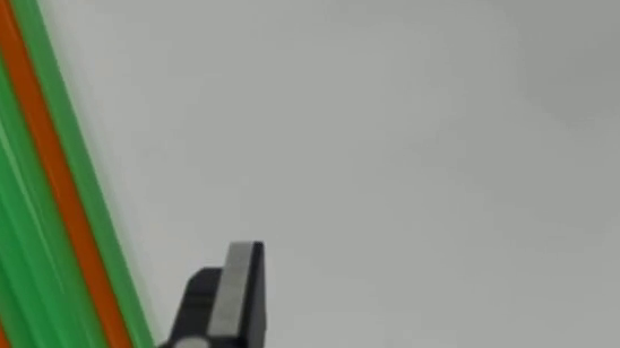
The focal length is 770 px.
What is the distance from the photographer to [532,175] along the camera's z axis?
0.967ft

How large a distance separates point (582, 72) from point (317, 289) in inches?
5.06

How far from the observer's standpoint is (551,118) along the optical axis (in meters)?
0.291

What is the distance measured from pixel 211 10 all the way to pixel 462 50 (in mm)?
91

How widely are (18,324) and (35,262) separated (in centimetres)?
2.6

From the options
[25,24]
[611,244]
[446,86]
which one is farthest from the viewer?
[611,244]

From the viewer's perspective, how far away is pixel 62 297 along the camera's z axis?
0.281 m

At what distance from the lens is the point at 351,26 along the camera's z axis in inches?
10.83

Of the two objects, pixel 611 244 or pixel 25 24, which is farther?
pixel 611 244

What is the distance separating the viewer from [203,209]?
283mm

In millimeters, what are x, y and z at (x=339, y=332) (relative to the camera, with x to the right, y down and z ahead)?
(12, 62, 300)

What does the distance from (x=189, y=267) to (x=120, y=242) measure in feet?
0.087

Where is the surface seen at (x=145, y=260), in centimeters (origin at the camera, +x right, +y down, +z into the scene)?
(-6.0, 3.2, 28.5)

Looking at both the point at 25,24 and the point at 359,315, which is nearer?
the point at 25,24

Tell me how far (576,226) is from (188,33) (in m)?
0.165

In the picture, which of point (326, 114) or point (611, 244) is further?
point (611, 244)

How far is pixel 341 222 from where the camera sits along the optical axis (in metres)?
0.290

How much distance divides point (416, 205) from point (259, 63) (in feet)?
0.260

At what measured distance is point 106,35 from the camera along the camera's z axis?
10.49 inches

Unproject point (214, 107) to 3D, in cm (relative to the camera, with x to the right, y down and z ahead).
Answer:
(-3.4, -2.4, 27.6)

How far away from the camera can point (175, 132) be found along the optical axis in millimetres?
276

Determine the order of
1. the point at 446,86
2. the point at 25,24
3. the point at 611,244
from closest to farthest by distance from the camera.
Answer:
1. the point at 25,24
2. the point at 446,86
3. the point at 611,244

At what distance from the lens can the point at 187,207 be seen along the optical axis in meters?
0.282
